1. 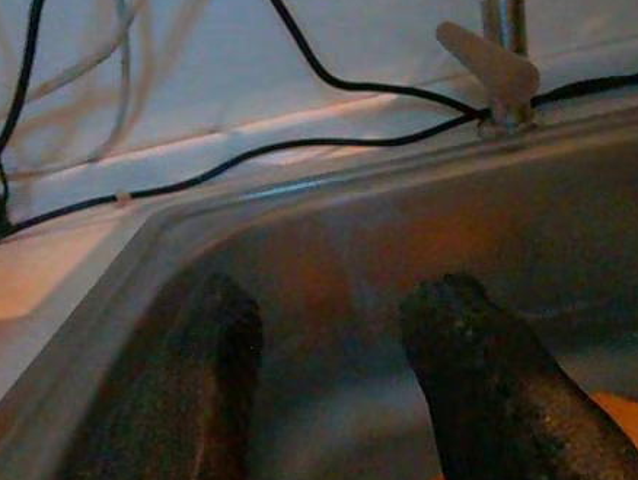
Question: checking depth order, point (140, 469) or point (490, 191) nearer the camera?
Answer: point (140, 469)

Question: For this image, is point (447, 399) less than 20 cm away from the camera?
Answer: yes

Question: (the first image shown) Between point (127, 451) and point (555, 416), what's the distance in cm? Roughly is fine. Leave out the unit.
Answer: 5

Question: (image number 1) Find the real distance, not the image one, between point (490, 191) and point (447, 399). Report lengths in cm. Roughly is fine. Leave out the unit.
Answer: 31

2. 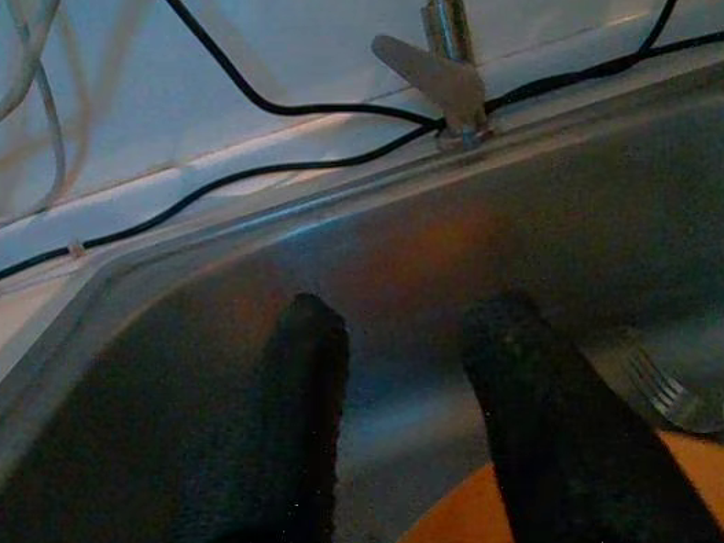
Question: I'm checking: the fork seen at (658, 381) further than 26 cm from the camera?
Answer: yes

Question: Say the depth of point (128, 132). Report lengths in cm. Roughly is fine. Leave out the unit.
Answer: 40

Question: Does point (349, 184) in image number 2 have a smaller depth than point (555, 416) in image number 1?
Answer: no

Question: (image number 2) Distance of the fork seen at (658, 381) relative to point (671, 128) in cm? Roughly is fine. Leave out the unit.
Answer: 16

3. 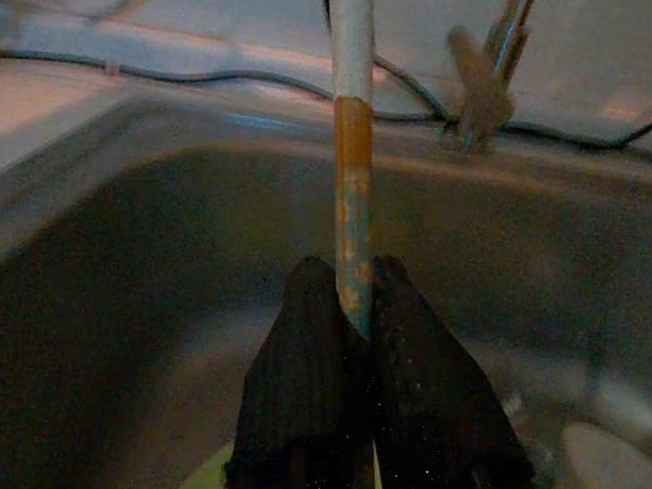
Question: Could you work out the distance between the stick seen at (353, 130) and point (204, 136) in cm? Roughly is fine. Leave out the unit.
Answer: 23

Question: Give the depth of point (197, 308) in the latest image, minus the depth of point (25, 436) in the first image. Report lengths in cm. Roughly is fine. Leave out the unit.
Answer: 12

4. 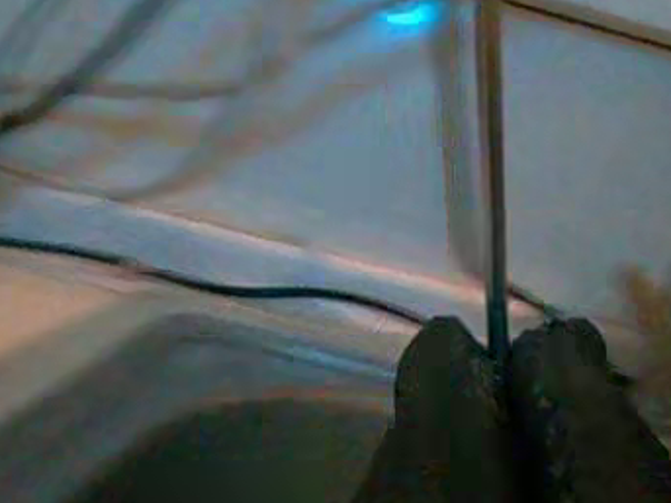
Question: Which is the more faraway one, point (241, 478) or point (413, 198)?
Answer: point (413, 198)

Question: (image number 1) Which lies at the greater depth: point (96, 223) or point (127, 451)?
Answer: point (96, 223)

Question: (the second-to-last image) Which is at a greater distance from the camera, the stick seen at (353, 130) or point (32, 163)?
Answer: point (32, 163)

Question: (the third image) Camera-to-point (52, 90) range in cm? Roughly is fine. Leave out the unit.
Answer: 31

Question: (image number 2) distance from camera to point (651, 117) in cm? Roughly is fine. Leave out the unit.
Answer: 32

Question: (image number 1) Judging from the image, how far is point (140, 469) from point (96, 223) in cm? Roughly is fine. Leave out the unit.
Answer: 40

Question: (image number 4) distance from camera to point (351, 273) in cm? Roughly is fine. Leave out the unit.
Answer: 46

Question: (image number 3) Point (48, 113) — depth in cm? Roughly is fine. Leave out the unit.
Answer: 27

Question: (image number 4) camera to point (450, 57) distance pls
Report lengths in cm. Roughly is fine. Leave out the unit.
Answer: 43

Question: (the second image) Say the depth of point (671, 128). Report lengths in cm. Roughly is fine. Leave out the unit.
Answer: 32

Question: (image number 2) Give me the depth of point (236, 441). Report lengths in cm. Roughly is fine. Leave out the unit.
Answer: 7

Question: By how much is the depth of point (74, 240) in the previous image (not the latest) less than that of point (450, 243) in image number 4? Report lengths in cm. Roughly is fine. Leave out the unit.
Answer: 26

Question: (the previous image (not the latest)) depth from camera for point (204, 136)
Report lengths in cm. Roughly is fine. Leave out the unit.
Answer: 28

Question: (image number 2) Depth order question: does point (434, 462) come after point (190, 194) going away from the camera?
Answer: no

